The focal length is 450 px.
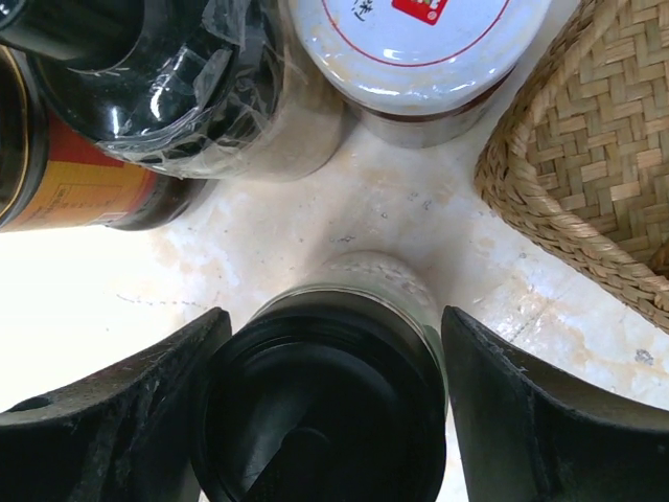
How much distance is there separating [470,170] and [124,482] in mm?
166

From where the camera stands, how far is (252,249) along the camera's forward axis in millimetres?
215

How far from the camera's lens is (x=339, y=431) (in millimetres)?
95

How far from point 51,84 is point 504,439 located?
0.12 meters

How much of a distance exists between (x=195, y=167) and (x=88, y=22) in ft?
0.14

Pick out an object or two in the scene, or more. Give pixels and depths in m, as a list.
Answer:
- tray (637, 157): 0.178 m
- counter (323, 230): 0.208 m

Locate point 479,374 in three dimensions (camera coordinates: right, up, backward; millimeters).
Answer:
(35, -30, -107)

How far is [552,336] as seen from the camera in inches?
7.63

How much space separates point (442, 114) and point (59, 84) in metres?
0.09

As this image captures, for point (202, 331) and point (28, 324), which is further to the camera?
point (28, 324)

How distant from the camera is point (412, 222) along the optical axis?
20.0cm

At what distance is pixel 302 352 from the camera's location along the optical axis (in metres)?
0.10

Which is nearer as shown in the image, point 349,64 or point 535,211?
point 349,64

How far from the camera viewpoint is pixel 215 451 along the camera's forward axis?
0.10 meters

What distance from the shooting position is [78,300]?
0.24m

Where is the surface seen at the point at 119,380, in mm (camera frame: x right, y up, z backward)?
(-41, -24, -86)

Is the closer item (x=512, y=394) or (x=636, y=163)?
(x=512, y=394)

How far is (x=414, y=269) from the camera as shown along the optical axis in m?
0.20
